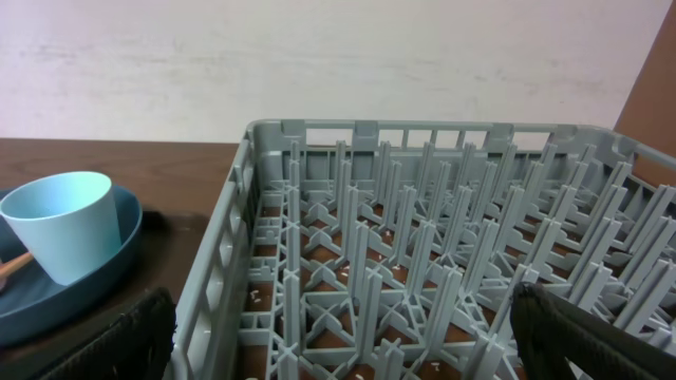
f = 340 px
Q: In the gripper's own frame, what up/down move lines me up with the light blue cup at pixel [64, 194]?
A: 6.2 centimetres down
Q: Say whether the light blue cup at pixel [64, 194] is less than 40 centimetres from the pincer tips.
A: yes
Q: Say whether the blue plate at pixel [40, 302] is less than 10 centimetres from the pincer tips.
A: no
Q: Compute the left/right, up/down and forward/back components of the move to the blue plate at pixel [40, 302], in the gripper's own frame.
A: 20.5 centimetres left, 9.9 centimetres down, 10.8 centimetres forward
